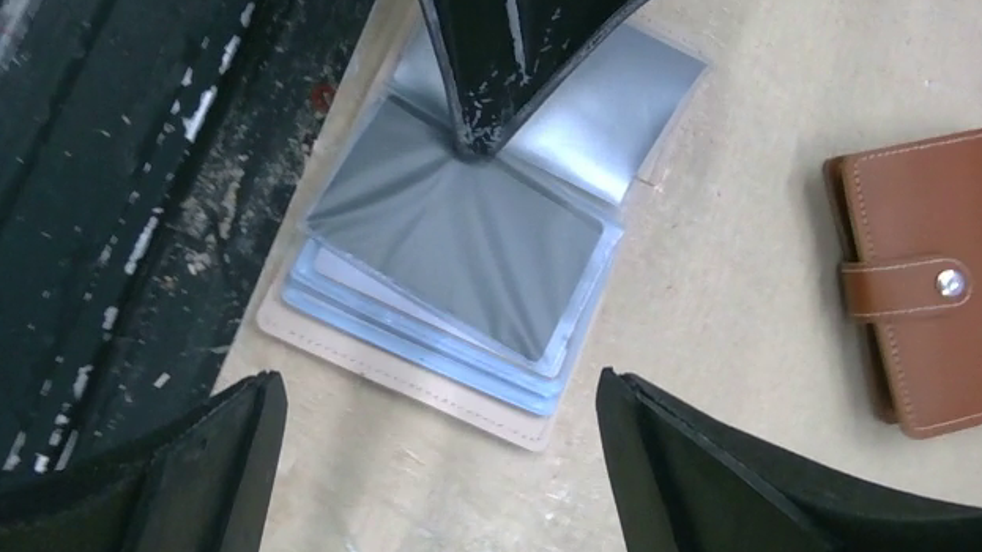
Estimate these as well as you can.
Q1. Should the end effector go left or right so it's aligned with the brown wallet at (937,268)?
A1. Right, as far as I can tell.

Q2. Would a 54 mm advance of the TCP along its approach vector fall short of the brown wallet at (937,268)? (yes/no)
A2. yes

